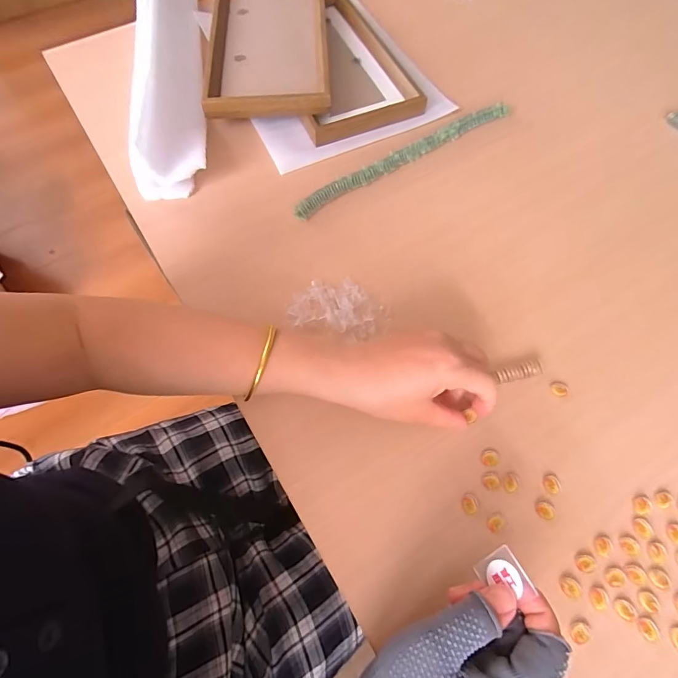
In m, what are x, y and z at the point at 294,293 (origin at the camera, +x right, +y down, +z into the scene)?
(-0.044, -0.044, 0.408)

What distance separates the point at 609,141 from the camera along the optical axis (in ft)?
1.648

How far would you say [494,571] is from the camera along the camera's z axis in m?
0.257

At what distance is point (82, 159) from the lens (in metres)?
1.470

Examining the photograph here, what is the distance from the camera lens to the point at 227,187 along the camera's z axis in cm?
46.9

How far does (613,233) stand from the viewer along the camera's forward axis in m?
0.454

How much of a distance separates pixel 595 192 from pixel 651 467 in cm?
30.4

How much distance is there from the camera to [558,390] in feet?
1.215

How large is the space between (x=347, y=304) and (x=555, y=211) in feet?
0.865

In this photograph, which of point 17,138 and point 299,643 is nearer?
point 299,643

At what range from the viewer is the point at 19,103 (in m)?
1.581

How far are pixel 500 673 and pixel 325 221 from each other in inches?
15.52

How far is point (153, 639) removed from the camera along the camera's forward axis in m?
0.351

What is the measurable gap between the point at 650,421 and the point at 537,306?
0.138 m

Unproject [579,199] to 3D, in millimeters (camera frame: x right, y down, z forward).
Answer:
(272, -158, 468)

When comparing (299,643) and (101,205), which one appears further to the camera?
(101,205)

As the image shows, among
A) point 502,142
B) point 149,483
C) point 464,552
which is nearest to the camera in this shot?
point 464,552

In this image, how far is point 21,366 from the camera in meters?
0.279

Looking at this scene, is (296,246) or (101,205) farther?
(101,205)

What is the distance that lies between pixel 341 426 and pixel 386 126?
1.211 feet

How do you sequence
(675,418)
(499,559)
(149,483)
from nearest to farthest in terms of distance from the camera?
1. (499,559)
2. (675,418)
3. (149,483)

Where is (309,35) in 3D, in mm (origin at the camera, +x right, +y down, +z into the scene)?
(-37, -377, 514)

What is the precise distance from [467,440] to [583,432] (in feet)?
0.331
